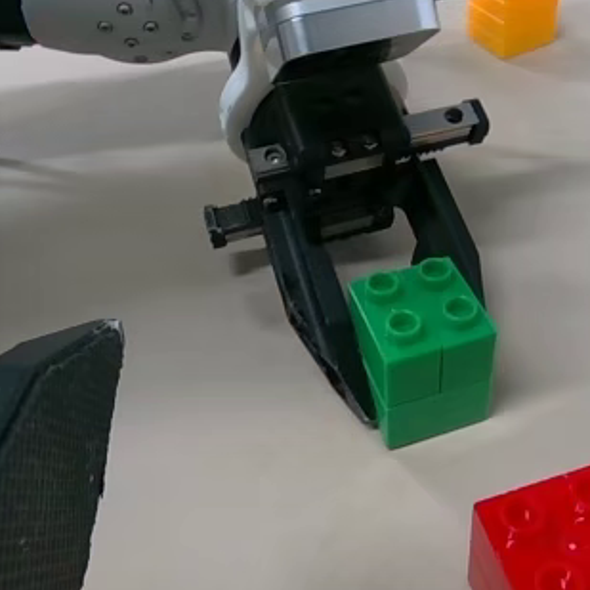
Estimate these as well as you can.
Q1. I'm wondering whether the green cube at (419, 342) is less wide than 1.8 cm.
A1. Nope

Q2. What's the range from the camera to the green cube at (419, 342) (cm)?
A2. About 19.5 cm

